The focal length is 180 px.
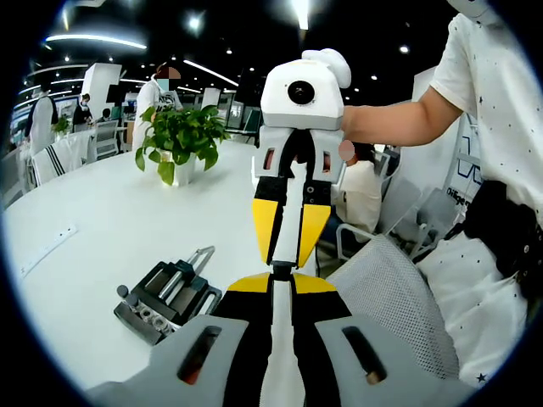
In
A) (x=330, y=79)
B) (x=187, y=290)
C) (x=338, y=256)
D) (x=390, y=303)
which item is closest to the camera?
(x=330, y=79)

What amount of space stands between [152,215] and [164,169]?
18.9 centimetres

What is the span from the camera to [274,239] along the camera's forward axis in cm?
13.0

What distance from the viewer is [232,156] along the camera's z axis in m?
1.15

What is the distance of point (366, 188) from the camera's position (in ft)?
3.07

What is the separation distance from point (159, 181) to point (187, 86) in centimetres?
581.8

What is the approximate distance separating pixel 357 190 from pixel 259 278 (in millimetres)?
951

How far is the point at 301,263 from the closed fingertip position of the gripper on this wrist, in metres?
0.02

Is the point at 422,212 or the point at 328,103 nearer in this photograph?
the point at 328,103

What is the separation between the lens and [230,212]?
1.703ft

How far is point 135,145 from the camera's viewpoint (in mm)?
1136

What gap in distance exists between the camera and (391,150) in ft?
7.77

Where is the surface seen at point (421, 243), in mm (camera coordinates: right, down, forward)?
(1390, 452, 1305)

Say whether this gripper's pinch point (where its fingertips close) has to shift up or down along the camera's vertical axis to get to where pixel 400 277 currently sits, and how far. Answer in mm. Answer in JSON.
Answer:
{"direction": "down", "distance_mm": 52}

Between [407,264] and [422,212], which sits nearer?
[407,264]

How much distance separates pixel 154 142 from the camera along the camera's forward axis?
48.2 cm

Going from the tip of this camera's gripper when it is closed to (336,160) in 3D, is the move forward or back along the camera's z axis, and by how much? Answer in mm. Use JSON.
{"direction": "forward", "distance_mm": 34}

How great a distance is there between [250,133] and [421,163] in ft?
7.53

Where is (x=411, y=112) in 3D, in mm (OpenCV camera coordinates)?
(229, -148, 223)

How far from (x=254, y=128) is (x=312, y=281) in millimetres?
1913

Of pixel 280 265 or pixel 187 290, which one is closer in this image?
pixel 280 265

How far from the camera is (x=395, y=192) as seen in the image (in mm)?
1096

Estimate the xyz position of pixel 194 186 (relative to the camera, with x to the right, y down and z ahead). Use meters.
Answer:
(-0.316, -0.043, 0.626)

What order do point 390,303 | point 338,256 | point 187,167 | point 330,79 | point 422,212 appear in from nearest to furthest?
point 330,79
point 390,303
point 187,167
point 338,256
point 422,212

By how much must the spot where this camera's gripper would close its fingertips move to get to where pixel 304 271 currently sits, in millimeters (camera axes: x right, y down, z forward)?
(51, 100, 243)

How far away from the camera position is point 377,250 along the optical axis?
250mm

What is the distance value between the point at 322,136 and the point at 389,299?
9.01 inches
